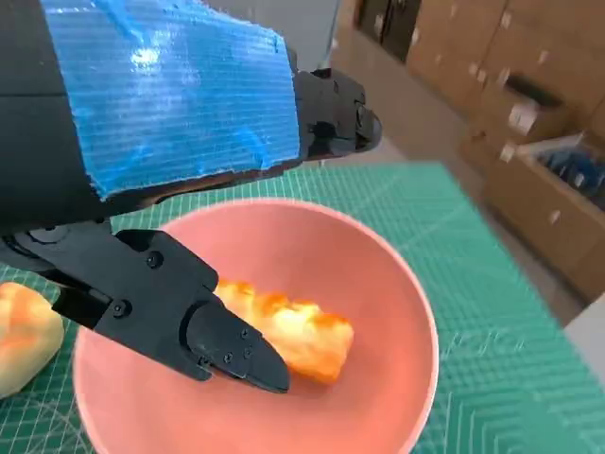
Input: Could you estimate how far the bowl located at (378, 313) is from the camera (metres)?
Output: 0.251 m
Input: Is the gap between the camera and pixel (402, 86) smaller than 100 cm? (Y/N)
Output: N
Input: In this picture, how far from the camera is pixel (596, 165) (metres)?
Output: 1.234 m
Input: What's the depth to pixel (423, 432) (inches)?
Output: 10.3 in
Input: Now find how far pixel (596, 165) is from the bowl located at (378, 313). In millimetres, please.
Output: 1386 mm
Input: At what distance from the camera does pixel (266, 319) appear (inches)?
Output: 8.6 in
